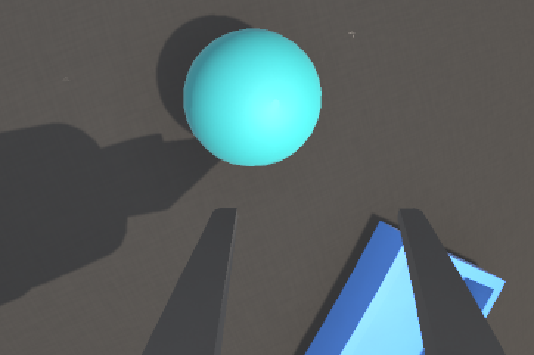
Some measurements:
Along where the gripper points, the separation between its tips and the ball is 1.1 inches.
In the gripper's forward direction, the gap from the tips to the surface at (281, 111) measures 1.1 inches.
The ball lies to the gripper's left.
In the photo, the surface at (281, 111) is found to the left of the gripper.
